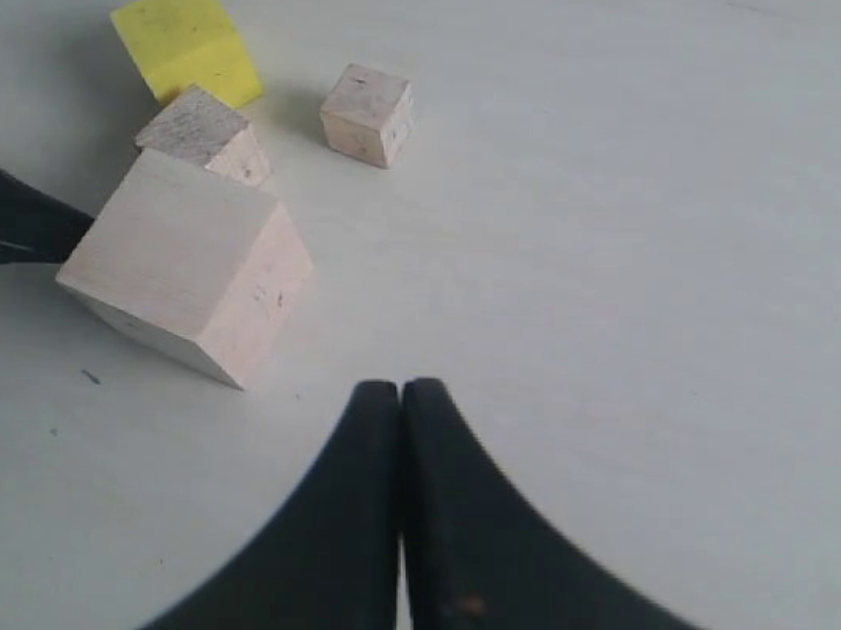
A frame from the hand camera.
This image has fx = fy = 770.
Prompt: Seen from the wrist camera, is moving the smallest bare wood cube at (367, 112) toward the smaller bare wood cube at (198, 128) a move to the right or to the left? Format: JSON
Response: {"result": "left"}

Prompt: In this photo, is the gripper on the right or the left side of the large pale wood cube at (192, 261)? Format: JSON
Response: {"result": "right"}

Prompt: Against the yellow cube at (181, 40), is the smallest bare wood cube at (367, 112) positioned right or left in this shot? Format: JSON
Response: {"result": "right"}

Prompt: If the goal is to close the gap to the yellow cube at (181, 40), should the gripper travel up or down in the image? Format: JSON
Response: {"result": "up"}

